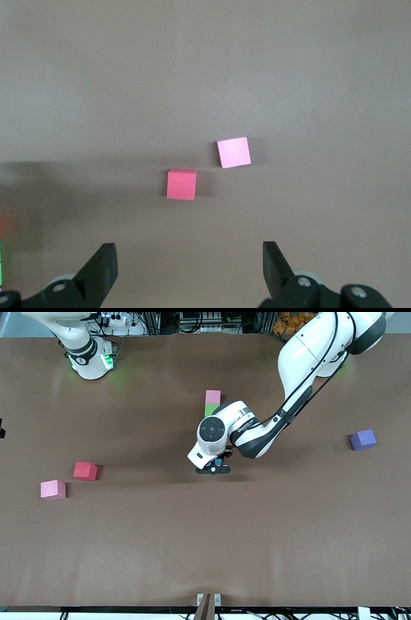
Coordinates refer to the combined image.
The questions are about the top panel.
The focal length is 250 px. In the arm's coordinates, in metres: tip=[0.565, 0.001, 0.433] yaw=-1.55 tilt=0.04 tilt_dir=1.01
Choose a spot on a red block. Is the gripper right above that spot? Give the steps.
Red block: pixel (181, 184)
Spot straight below the gripper: (207, 162)
Offset right in the picture ≈ -0.056 m
Offset up in the picture ≈ -0.041 m
Picture right, in the arm's axes = (cos(yaw), sin(yaw)) = (cos(-1.55), sin(-1.55)) = (0.021, -1.000)
Picture up, in the arm's axes = (-sin(yaw), cos(yaw)) = (1.000, 0.021)
Move = offset right · picture right + offset up · picture up = -0.056 · (0.021, -1.000) + (-0.041) · (1.000, 0.021) = (-0.042, 0.055) m
New position = tip + move = (0.565, 0.001) + (-0.042, 0.055) = (0.523, 0.056) m
Distance to move = √((-0.042)² + 0.055²) = 0.069 m
Lined up (within 0.02 m)? 0.069 ≥ 0.02, so no
